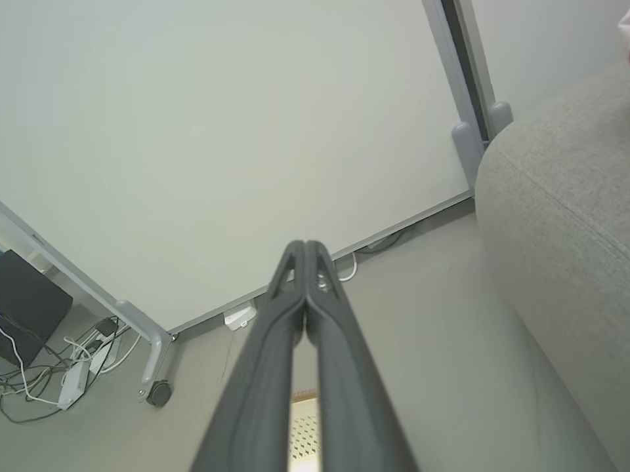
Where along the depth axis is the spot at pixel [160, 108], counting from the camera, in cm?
Maybe 60 cm.

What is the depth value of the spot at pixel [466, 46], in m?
Around 0.57 m.

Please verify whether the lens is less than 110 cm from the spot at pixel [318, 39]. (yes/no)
yes

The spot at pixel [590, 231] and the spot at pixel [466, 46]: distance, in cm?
Estimated: 48 cm.

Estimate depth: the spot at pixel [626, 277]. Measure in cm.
Estimated at 20 cm.

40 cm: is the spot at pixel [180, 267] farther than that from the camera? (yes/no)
yes

